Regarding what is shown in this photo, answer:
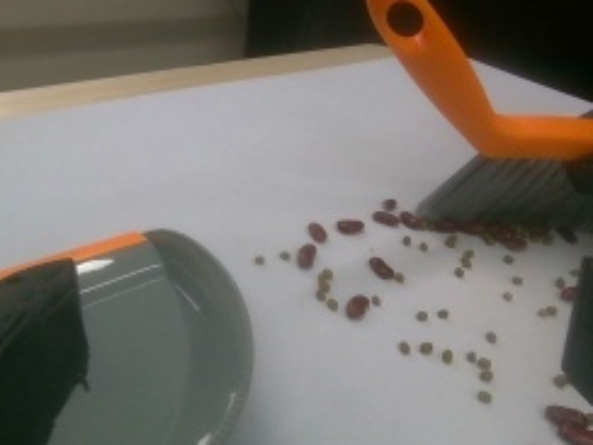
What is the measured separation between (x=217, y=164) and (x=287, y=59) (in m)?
0.324

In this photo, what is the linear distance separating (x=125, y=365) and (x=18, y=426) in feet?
0.445

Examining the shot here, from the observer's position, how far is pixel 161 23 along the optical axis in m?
1.555

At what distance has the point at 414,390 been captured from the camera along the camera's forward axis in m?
0.212

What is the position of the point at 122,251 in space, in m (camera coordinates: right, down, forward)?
(-0.083, 0.014, 0.246)

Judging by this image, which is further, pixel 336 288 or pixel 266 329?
pixel 336 288

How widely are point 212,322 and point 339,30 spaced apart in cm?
130.4

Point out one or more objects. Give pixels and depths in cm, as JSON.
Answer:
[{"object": "scattered beans", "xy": [458, 273], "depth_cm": 28.2}, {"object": "dustpan", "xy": [159, 356], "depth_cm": 20.4}, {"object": "white table", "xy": [122, 161], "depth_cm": 33.1}]

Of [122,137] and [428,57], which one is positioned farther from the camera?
[122,137]

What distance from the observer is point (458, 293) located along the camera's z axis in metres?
0.269

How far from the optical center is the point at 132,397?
0.186 metres

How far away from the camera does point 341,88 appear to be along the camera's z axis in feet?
1.662

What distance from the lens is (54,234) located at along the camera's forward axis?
0.852ft

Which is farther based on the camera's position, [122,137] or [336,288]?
[122,137]

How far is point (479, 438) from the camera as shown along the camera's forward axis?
0.197 meters

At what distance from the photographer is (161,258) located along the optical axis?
0.801 feet

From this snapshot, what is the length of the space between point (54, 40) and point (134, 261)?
137.2 cm

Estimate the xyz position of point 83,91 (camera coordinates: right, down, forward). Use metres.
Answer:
(-0.192, -0.118, 0.467)
